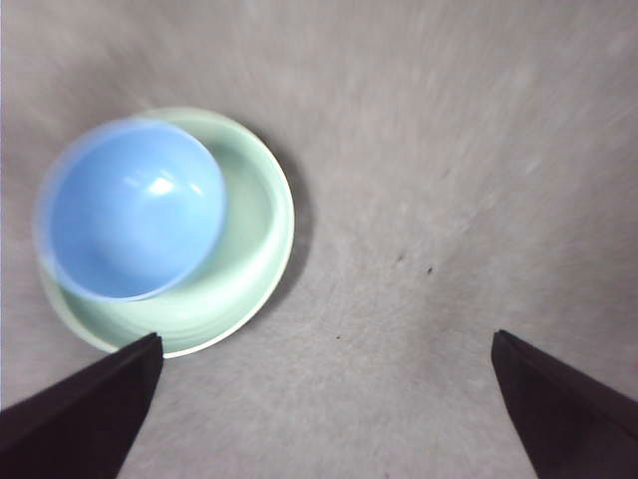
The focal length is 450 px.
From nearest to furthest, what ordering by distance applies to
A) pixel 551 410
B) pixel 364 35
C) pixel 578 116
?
pixel 551 410
pixel 578 116
pixel 364 35

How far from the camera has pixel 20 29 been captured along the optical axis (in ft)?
1.490

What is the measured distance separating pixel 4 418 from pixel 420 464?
287mm

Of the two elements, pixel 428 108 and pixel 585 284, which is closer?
pixel 585 284

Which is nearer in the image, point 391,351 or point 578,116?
point 391,351

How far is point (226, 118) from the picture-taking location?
15.89 inches

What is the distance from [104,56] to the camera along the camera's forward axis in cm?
43.5

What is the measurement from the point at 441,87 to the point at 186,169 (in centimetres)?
22.6

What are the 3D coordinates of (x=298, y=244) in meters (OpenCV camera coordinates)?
(-0.023, 0.005, 0.362)

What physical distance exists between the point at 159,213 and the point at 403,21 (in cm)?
27.6

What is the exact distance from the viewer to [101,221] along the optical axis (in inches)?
13.93

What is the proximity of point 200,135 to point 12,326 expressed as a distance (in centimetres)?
21.9

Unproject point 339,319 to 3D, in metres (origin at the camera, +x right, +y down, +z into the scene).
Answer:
(0.009, 0.062, 0.342)

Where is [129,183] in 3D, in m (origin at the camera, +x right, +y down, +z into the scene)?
(-0.158, -0.044, 0.360)

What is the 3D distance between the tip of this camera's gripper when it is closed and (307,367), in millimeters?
221

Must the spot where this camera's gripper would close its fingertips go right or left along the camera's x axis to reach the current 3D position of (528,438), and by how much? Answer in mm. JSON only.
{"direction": "right", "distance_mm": 46}

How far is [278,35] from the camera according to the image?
0.423 meters

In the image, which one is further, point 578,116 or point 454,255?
point 578,116

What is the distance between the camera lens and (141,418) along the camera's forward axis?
0.368ft

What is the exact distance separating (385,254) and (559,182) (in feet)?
0.493

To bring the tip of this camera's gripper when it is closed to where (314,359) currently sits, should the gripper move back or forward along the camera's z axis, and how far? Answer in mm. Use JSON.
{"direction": "forward", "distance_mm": 212}

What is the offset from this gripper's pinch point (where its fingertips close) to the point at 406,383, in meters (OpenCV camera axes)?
(0.056, 0.075, 0.202)

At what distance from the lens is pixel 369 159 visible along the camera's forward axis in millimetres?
379

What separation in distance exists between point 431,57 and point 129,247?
30.4cm

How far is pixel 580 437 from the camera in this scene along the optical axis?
0.086 m

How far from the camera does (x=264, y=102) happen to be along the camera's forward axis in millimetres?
404

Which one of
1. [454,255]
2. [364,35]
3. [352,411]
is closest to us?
[352,411]
